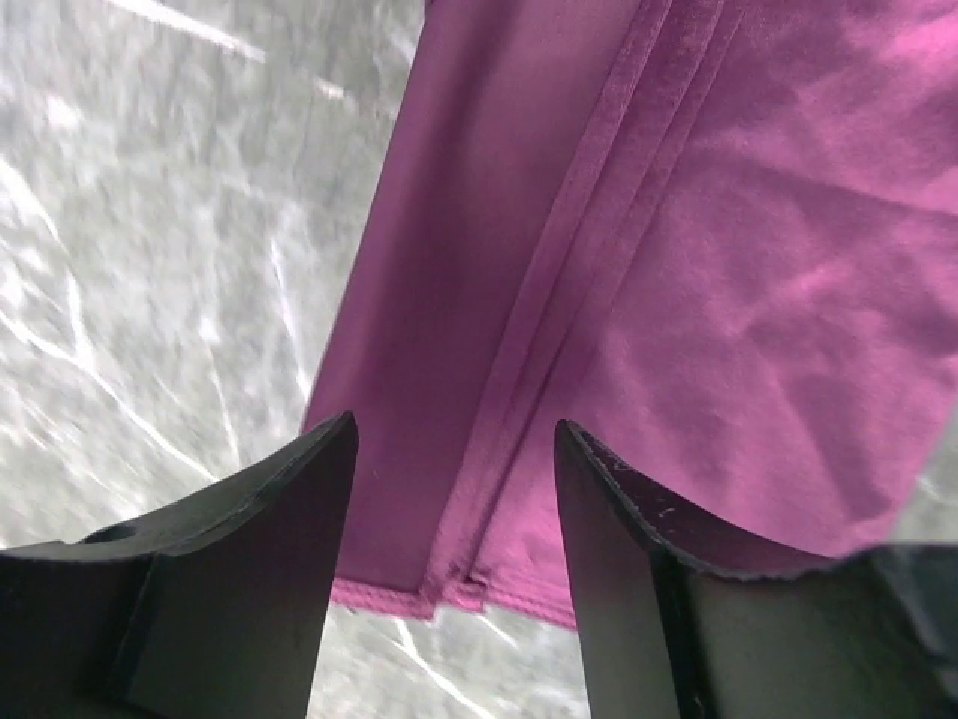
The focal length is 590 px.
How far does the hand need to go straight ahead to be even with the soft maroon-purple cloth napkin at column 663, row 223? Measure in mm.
54 mm from the fingertips.

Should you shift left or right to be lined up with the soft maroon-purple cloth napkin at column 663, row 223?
I'd say right.

